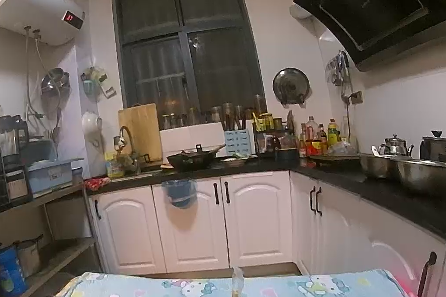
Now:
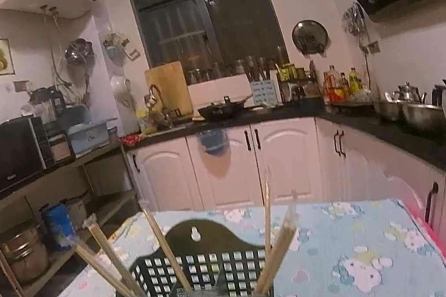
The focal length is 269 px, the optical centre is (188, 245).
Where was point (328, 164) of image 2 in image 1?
[301, 223]
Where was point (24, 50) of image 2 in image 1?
[1, 72]
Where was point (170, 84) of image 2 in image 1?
[142, 127]
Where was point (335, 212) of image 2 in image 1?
[314, 290]
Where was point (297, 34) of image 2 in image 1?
[278, 83]
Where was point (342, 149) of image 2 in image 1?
[319, 207]
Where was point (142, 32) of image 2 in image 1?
[122, 69]
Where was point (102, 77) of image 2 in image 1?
[74, 112]
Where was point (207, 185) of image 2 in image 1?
[170, 239]
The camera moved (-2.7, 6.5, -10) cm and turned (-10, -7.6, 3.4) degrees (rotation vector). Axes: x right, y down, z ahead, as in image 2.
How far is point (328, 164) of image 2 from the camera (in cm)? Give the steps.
In image 1: (301, 223)
Lens distortion: too large to triangulate
Estimated depth ≈ 132.8 cm
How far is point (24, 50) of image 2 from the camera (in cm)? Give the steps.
In image 1: (1, 72)
Lens distortion: too large to triangulate
Estimated depth ≈ 115.5 cm
